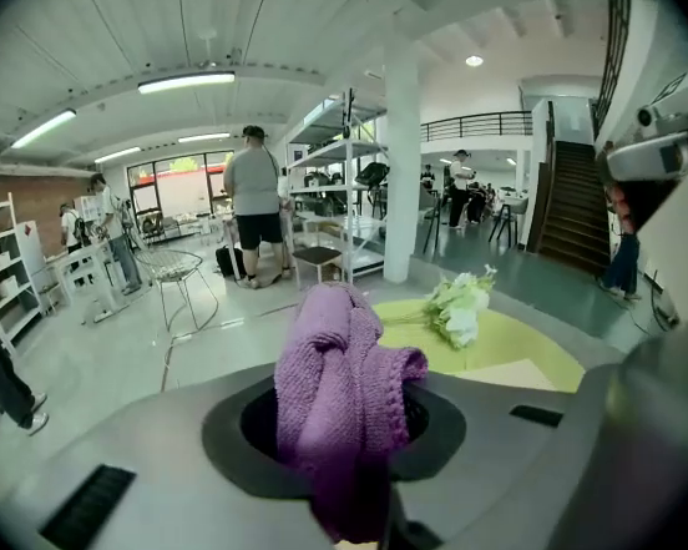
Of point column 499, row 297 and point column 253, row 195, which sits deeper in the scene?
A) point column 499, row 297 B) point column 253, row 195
B) point column 253, row 195
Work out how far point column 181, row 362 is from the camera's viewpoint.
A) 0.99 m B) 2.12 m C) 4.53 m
A) 0.99 m
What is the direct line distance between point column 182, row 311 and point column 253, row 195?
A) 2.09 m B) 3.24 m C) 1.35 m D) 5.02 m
C) 1.35 m
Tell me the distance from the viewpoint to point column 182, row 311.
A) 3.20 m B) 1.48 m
B) 1.48 m
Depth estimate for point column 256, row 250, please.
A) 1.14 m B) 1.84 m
B) 1.84 m
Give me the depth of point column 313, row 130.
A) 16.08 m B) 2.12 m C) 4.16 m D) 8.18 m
B) 2.12 m
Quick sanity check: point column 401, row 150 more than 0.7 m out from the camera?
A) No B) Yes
B) Yes
